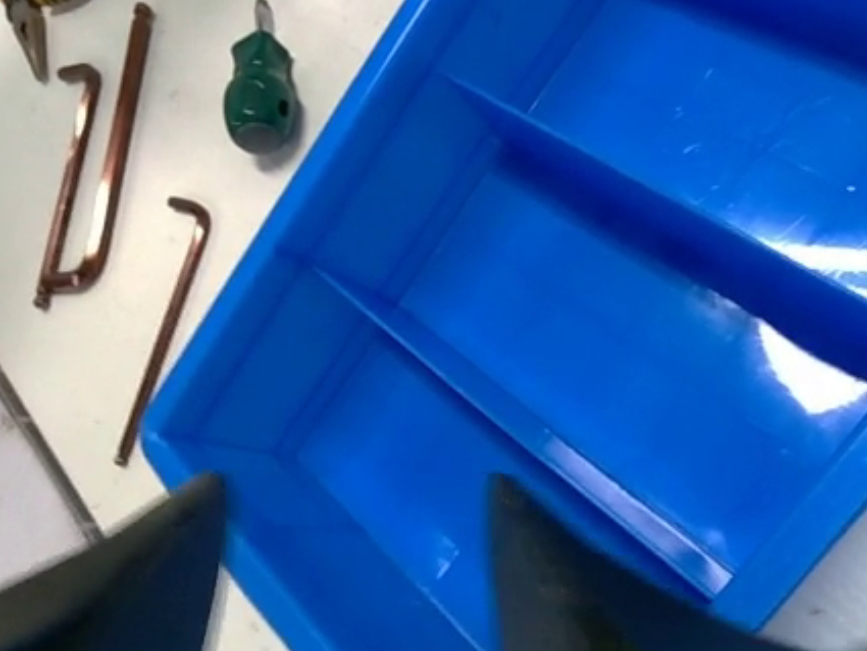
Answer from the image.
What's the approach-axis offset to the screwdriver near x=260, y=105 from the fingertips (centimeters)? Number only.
26.6
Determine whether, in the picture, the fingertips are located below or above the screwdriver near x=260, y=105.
below
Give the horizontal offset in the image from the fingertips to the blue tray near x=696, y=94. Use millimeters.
116 to the right
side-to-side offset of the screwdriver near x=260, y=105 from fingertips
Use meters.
0.057 to the left
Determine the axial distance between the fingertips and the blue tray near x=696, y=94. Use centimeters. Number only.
18.8
